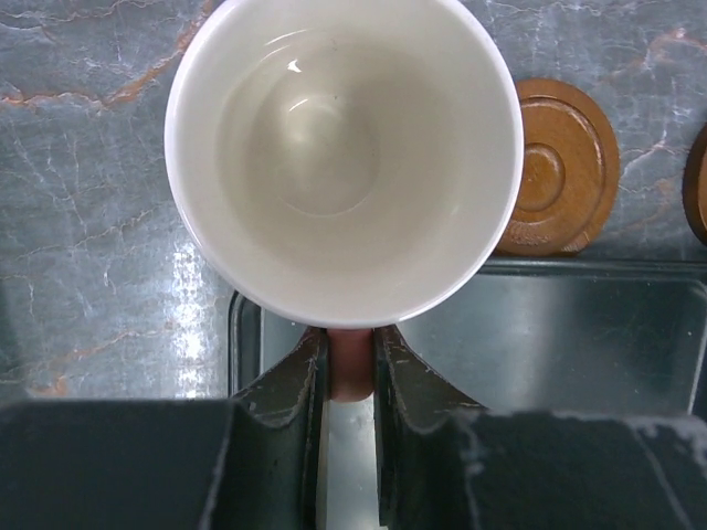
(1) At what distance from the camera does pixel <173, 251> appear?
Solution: 23.2 cm.
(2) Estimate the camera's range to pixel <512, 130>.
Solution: 10.8 cm.
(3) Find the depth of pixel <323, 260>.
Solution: 13.1 cm.
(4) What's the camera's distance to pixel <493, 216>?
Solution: 11.5 cm.
